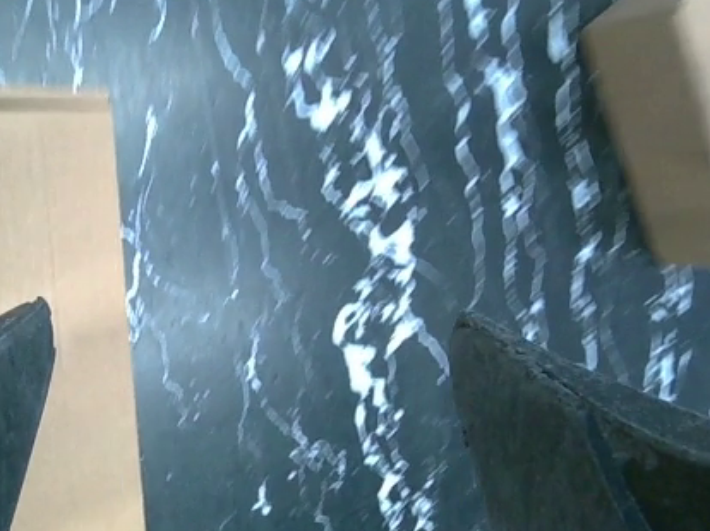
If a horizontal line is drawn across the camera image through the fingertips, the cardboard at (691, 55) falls above it.
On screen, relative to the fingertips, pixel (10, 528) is lower.
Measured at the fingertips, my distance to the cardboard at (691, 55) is 0.363 metres.
